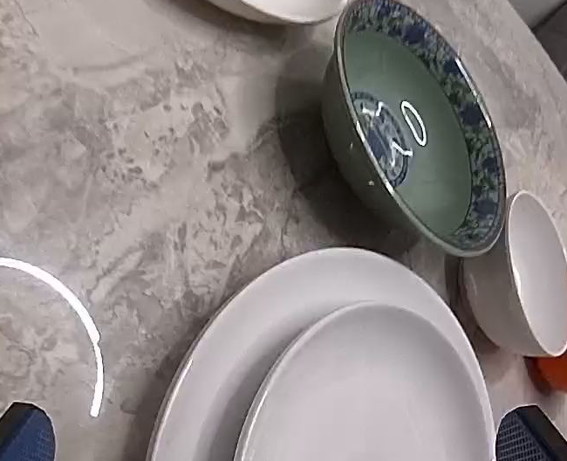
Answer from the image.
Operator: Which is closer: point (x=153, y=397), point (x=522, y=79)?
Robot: Point (x=153, y=397) sits closer.
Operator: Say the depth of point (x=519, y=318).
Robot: 288mm from the camera.
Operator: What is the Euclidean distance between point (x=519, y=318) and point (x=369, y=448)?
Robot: Close to 120mm.
